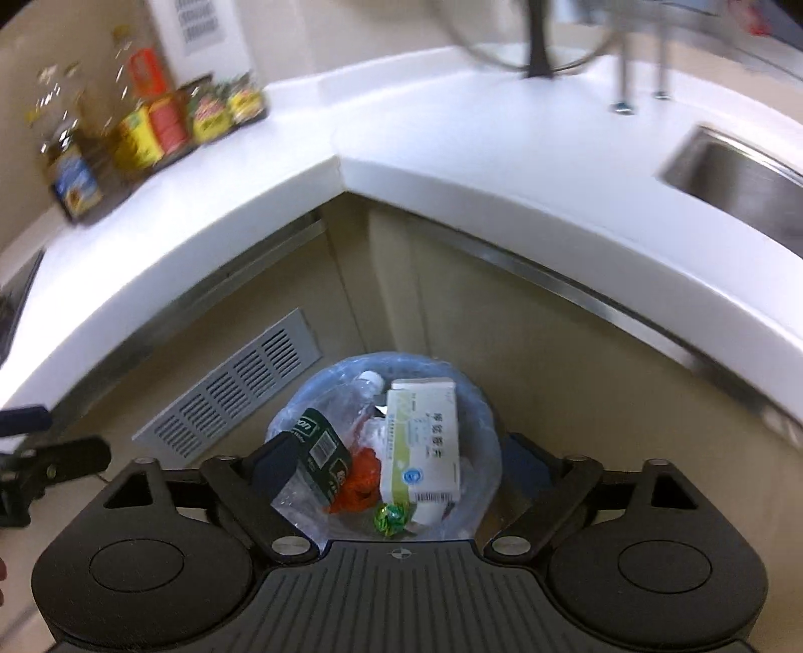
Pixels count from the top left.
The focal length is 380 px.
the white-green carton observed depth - 0.379 meters
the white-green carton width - 0.074 meters
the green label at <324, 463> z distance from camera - 0.372 meters
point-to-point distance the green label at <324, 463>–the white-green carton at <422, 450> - 0.102 meters
